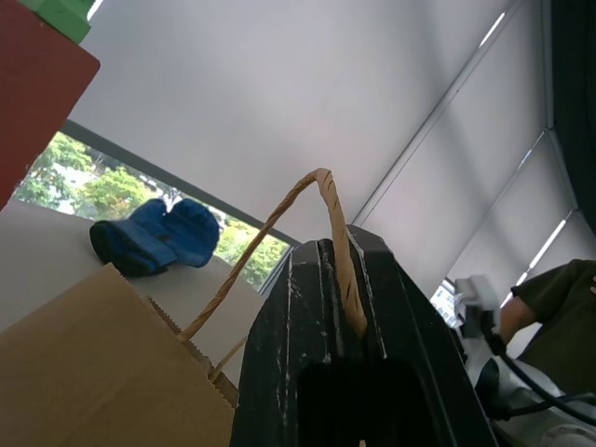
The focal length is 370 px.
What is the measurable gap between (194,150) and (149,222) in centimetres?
30.5

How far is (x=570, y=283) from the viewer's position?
0.976 metres

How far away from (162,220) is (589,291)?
1.067 meters

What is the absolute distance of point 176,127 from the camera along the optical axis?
2.689 feet

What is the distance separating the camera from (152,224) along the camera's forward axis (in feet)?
2.076

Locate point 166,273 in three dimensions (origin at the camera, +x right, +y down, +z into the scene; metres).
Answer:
(-0.218, 0.078, 0.615)

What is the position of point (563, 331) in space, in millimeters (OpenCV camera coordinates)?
(701, 273, 950)

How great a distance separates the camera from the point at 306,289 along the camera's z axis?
68 mm

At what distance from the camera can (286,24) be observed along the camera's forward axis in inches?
33.82

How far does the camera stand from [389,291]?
6.5 cm

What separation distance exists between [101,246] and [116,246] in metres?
0.021

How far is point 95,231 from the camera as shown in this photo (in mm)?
531

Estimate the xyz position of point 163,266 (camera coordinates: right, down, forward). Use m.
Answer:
(-0.196, 0.059, 0.542)

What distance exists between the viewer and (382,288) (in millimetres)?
66

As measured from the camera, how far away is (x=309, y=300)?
0.065m
